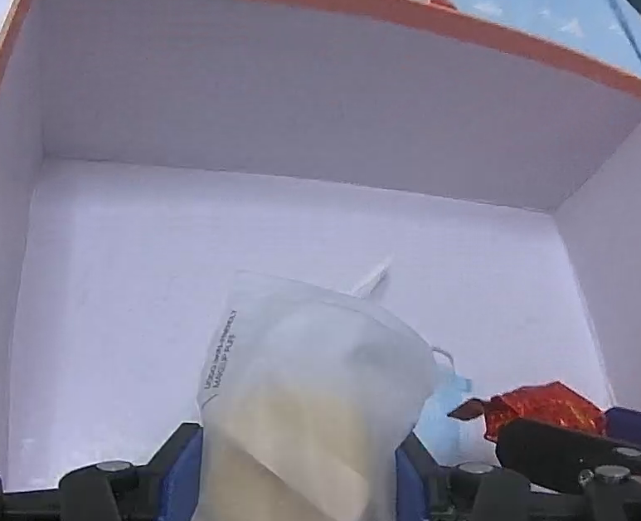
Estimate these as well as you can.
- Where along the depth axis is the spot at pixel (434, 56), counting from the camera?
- 10.0 in
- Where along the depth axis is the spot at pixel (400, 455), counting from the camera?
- 5.0 in
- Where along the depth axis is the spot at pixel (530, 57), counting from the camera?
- 10.2 in
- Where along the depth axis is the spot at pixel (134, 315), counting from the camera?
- 10.0 in
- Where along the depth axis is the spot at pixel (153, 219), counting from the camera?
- 11.0 in
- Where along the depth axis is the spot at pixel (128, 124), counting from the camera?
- 10.3 in
